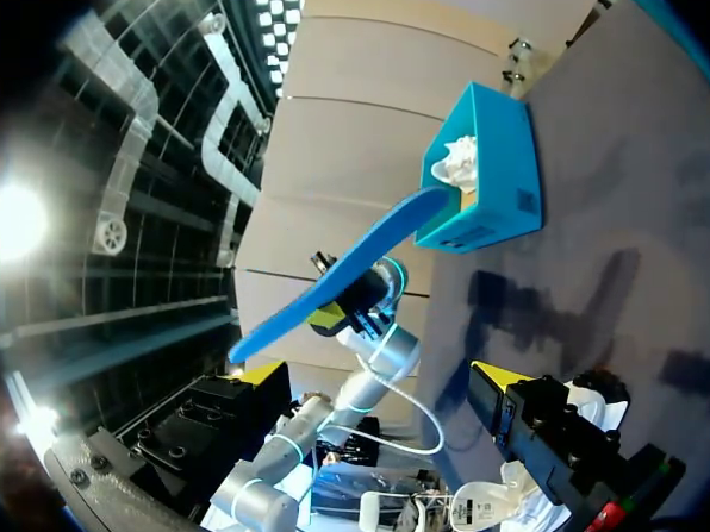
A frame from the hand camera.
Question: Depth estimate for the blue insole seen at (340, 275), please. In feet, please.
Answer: ~0.6 feet

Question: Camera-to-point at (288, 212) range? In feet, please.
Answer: ~6.0 feet

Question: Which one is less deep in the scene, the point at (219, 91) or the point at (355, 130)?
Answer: the point at (355, 130)

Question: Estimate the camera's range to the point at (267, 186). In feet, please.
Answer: ~6.0 feet

